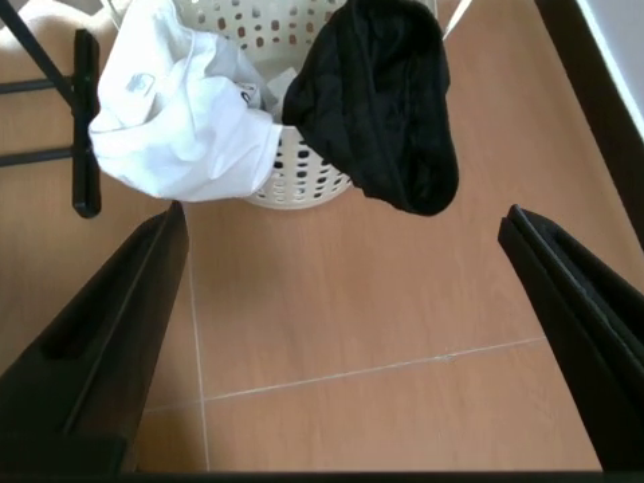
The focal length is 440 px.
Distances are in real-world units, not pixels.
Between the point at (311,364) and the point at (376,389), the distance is 11.1 centimeters.
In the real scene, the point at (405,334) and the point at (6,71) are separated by 93.9 centimeters, point to point.
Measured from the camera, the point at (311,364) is 70.8 centimeters away.
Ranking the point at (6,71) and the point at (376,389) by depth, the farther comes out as the point at (6,71).
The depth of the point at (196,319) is 72.2 centimeters.
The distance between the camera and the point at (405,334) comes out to 73.5 centimeters.
